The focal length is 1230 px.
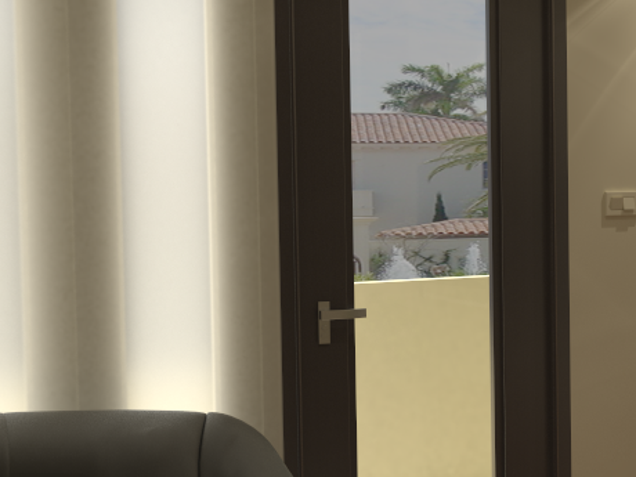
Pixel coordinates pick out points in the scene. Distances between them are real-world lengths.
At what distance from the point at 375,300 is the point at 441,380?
354mm

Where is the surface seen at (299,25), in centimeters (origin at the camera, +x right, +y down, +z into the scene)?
(-6, -65, 373)

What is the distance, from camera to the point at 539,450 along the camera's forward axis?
160 inches

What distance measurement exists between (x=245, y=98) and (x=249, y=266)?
0.50 meters

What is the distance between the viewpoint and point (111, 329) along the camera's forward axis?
3.50 meters

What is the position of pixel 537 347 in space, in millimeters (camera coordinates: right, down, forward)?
(717, 359, 4055)

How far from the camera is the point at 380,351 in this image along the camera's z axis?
3.89 metres

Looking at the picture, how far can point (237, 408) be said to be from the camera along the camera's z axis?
3639 millimetres

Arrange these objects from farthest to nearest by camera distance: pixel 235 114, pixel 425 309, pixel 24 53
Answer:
1. pixel 425 309
2. pixel 235 114
3. pixel 24 53

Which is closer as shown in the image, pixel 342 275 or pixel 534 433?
pixel 342 275

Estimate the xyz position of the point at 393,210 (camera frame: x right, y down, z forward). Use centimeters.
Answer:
(24, -9, 389)

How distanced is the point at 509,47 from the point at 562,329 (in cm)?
93

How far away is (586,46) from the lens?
13.4 feet

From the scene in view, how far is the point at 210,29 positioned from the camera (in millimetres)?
3587

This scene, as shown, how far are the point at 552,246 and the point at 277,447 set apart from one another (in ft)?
3.70

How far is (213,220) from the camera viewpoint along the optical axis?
3.60m

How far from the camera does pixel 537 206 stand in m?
4.05

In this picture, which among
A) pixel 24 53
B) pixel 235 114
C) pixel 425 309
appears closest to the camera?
pixel 24 53

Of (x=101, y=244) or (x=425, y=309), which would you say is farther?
(x=425, y=309)

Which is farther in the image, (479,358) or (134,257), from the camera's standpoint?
(479,358)

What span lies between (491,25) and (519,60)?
14 centimetres

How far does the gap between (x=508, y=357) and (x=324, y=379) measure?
0.64 metres

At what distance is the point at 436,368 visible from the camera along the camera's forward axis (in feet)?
13.0
